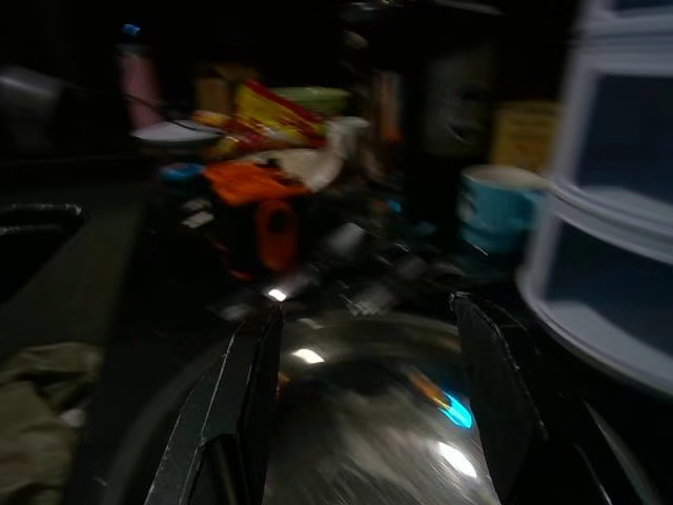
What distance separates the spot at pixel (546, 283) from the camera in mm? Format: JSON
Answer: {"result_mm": 318}
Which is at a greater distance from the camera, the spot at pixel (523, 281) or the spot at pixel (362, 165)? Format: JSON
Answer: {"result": "spot at pixel (362, 165)"}
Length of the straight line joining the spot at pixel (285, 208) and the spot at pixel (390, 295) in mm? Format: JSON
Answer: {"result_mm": 120}
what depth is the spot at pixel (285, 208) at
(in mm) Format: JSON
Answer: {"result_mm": 376}
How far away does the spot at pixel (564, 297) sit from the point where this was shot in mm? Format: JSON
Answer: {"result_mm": 315}
